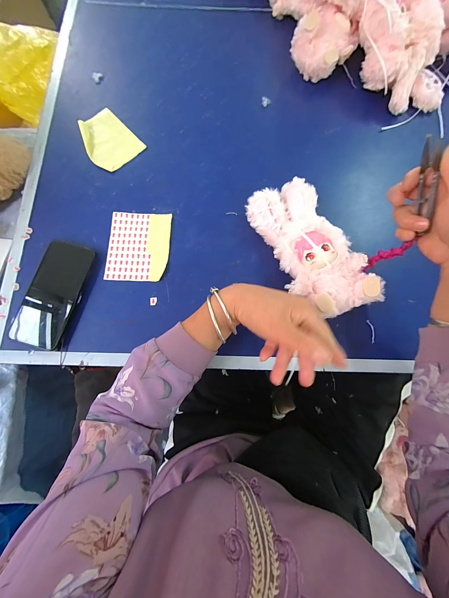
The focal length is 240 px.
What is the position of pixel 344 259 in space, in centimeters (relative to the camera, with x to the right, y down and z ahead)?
(16.5, -5.4, 32.5)

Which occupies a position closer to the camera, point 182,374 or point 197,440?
point 182,374

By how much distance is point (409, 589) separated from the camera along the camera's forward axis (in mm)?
204

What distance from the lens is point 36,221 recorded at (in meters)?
0.404

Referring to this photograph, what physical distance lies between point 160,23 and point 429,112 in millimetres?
568

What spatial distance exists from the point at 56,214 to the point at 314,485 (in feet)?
1.895

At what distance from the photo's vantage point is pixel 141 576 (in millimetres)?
172

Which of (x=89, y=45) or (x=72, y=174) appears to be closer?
(x=72, y=174)

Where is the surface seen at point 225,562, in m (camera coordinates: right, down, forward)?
(0.001, 0.215, 0.187)

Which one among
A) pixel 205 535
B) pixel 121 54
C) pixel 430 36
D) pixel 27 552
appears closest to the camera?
pixel 27 552

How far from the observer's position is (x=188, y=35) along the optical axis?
50.2 cm

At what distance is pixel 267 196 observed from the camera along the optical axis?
0.377 metres

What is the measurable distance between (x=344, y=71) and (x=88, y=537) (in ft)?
2.508

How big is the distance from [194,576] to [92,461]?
5.20 inches

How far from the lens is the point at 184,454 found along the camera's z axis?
16.93 inches

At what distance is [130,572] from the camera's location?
16.9 centimetres

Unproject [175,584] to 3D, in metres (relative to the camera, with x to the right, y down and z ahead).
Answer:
(-0.034, 0.202, 0.162)

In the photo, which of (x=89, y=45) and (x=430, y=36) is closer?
(x=430, y=36)

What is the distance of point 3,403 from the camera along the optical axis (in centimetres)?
35.8

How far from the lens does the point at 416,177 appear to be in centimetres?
27.5

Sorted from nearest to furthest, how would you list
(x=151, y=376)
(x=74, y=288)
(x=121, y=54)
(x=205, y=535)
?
(x=205, y=535)
(x=151, y=376)
(x=74, y=288)
(x=121, y=54)

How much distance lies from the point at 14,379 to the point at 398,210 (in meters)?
0.603

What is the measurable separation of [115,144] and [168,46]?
251 mm
